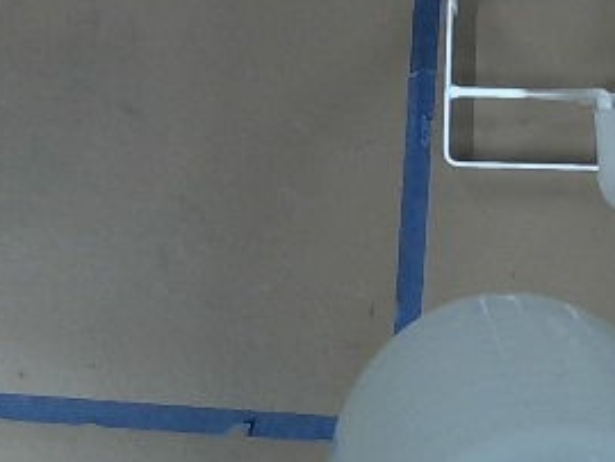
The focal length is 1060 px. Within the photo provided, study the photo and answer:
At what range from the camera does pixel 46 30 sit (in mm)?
410

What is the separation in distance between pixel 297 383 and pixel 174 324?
5.1 centimetres

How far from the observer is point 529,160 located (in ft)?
1.268

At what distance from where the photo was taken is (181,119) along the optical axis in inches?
15.95

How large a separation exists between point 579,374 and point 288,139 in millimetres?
257

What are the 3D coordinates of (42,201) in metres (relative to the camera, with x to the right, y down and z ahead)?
(-0.098, -0.011, 0.415)

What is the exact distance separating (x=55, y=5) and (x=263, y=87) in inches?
3.26

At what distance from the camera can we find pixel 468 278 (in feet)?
1.289

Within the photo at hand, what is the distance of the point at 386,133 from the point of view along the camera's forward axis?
39.4 centimetres

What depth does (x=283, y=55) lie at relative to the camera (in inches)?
15.67

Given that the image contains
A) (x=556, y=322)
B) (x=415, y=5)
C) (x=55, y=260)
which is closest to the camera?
(x=556, y=322)

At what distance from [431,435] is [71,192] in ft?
0.955

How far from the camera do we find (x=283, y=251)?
402 mm

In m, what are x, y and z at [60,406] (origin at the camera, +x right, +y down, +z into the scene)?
(-0.091, 0.065, 0.418)

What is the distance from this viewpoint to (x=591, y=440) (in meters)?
0.131

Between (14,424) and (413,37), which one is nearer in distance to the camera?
(413,37)

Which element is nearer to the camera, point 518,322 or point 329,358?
point 518,322

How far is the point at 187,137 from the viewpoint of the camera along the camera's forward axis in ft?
1.329

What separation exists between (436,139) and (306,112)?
4.9cm

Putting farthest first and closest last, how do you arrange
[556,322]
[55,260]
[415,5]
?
[55,260], [415,5], [556,322]

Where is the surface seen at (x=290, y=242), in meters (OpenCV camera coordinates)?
(-0.006, 0.004, 0.402)

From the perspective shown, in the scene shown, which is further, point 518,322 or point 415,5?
point 415,5

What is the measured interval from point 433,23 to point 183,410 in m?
0.173
